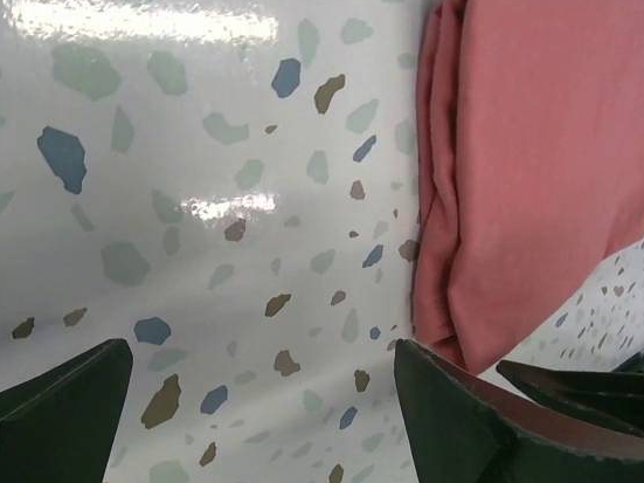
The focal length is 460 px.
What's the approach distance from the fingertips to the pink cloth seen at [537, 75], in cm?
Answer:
About 15.1 centimetres
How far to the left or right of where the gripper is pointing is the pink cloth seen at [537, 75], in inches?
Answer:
Right: 5.5 inches
